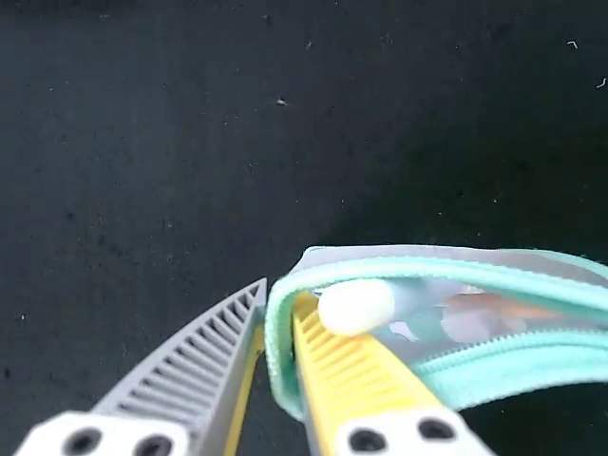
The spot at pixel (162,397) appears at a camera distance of 3 inches.
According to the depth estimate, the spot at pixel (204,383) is 3 inches from the camera.
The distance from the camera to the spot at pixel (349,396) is 3 inches.
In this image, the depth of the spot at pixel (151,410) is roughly 3 inches.
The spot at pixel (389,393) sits 3 inches from the camera.
